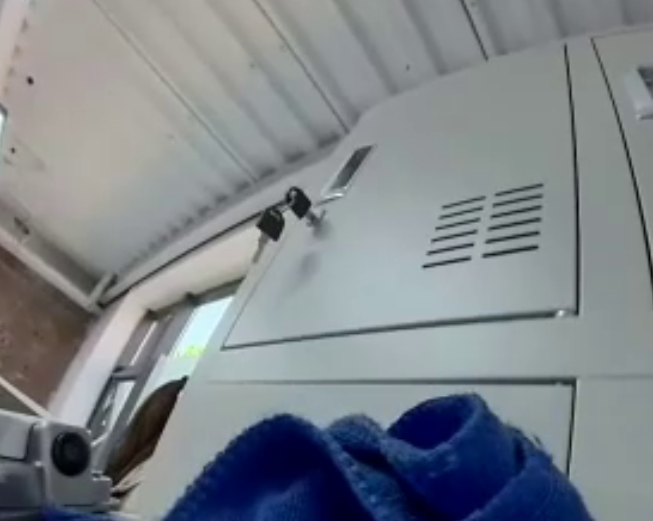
Need to know if the point at 178,123 is further from the camera than the point at 570,366. Write 1 for yes and 0 for no.
=> 1
Need to know if the point at 228,266 is further from the camera than the point at 589,209. Write 1 for yes and 0 for no.
=> 1
Need to know if the point at 202,244 is further from the camera than the point at 324,304. Write 1 for yes and 0 for no.
=> 1
Is the point at 235,194 more distant from the camera than 1 m? Write 1 for yes and 0 for no.
=> 1
